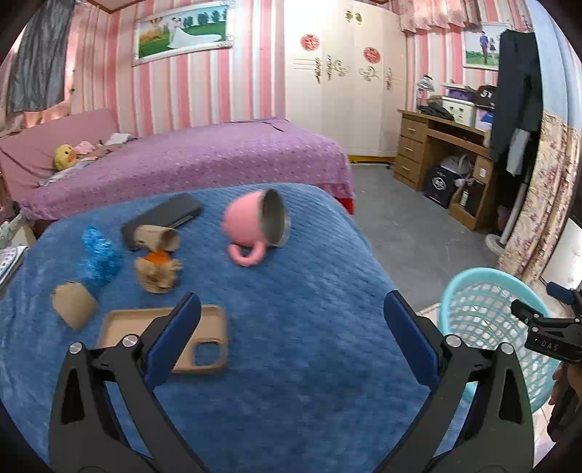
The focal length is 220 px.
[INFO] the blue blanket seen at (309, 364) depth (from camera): 0.17 m
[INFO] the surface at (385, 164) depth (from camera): 2.57 m
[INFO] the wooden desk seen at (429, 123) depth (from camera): 1.51 m
